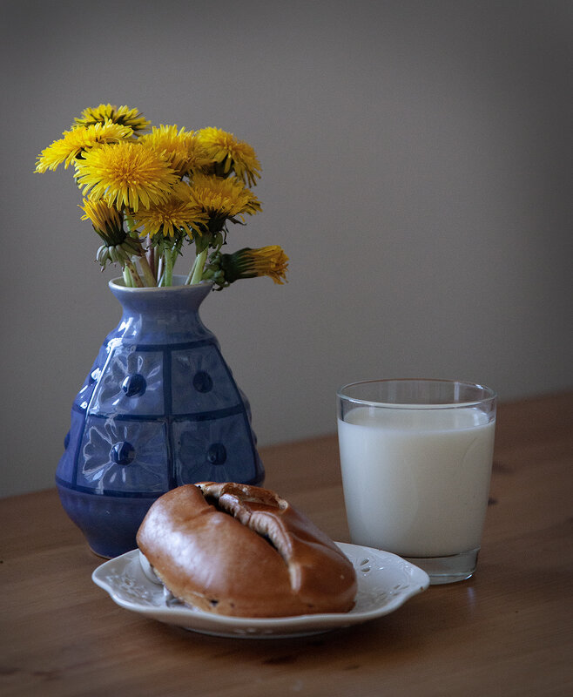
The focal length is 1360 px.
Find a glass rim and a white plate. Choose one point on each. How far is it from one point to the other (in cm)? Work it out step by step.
Glass rim: pixel (416, 405), depth ≈ 71.5 cm
White plate: pixel (368, 605), depth ≈ 65.8 cm
Offset in the image plane ≈ 9.9 cm
Depth offset = 71.5 - 65.8 = 5.7 cm
Straight-line distance = sqrt(offset in the image plane^2 + depth offset^2) = sqrt(9.9^2 + 5.7^2) = 11.4 cm
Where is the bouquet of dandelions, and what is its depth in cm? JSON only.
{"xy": [165, 196], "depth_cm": 72.9}
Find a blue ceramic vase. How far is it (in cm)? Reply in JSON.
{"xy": [152, 417], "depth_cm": 75.0}
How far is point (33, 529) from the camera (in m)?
0.846
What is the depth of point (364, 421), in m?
0.725
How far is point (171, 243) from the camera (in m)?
0.751
